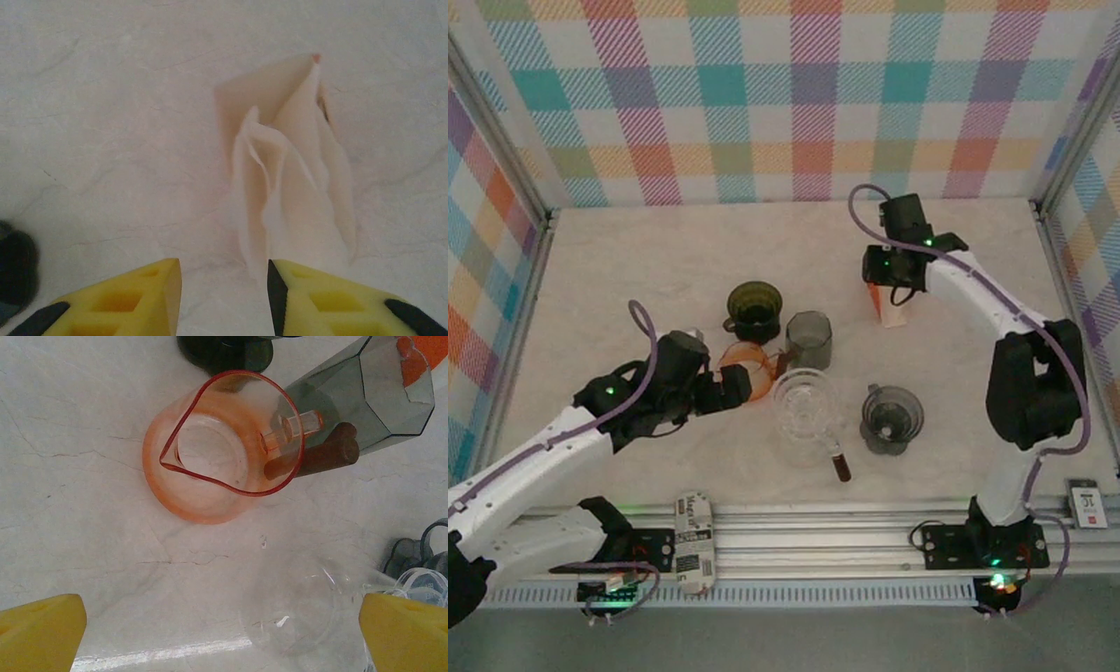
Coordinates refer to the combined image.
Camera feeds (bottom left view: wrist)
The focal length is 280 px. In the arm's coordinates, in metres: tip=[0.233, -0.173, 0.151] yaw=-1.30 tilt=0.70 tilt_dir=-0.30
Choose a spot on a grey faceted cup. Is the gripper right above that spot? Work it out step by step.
Grey faceted cup: pixel (371, 399)
Spot straight below the gripper: (149, 569)
Gap right in the image ≈ 0.128 m
Gap up in the image ≈ 0.117 m
Image right, in the arm's axes = (cos(yaw), sin(yaw)) = (cos(-1.30), sin(-1.30)) = (0.267, -0.964)
Image up, in the arm's axes = (-sin(yaw), cos(yaw)) = (0.964, 0.267)
Move = gap right * image right + gap up * image up = 0.128 * (0.267, -0.964) + 0.117 * (0.964, 0.267) = (0.147, -0.092) m
Target = tip + move = (0.233, -0.173) + (0.147, -0.092) = (0.380, -0.265) m
Length of the move = sqrt(0.147^2 + (-0.092)^2) = 0.173 m
Lined up (within 0.02 m)? 0.173 >= 0.02, so no
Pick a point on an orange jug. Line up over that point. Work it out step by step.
Orange jug: pixel (210, 455)
Spot straight below the gripper: (149, 569)
Gap right in the image ≈ 0.049 m
Gap up in the image ≈ 0.095 m
Image right, in the arm's axes = (cos(yaw), sin(yaw)) = (cos(-1.30), sin(-1.30)) = (0.267, -0.964)
Image up, in the arm's axes = (-sin(yaw), cos(yaw)) = (0.964, 0.267)
Move = gap right * image right + gap up * image up = 0.049 * (0.267, -0.964) + 0.095 * (0.964, 0.267) = (0.105, -0.022) m
Target = tip + move = (0.233, -0.173) + (0.105, -0.022) = (0.338, -0.195) m
Length of the move = sqrt(0.105^2 + (-0.022)^2) = 0.107 m
Already lined up (within 0.02 m)? 0.107 >= 0.02, so no
